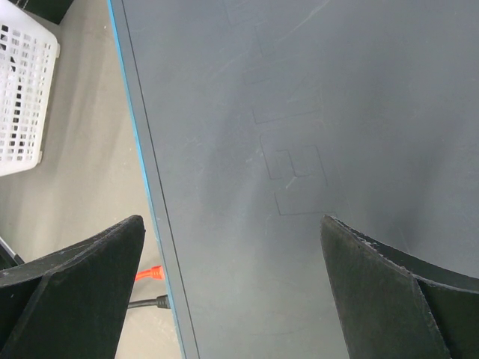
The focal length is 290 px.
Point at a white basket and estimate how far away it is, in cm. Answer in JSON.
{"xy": [28, 46], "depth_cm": 36.9}
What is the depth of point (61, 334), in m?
0.08
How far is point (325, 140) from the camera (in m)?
0.19
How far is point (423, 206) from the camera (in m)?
0.17
